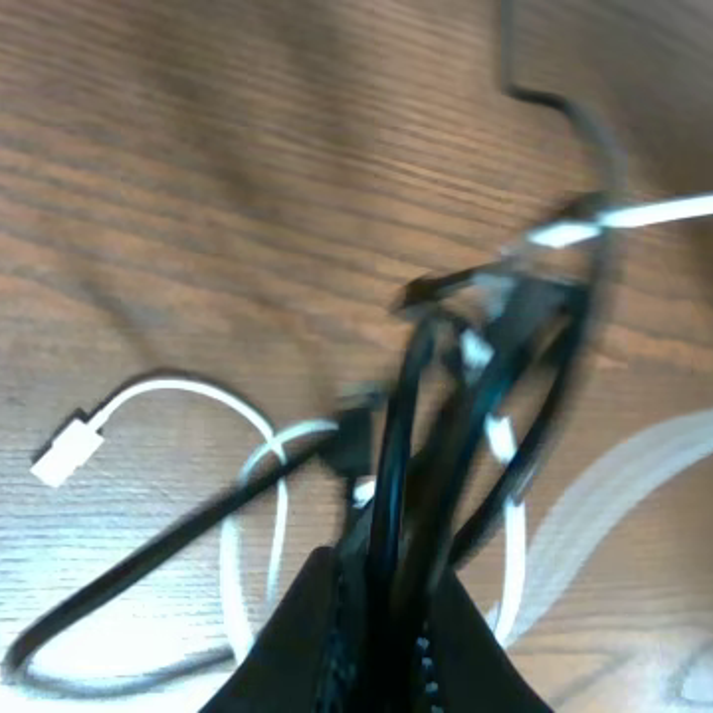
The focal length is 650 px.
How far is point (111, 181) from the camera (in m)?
0.263
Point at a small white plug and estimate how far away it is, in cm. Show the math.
Position in the image: (78, 442)
Edges: (41, 482), (90, 427)
Size in pixels = √((90 − 41)² + (482 − 427)²) = 74 px
Real size ≈ 2.8 cm
Depth = focal length × real size / size in pixels = 650 × 2.8 / 74 = 24.6 cm
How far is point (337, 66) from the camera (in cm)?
30.2
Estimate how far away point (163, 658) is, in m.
0.282
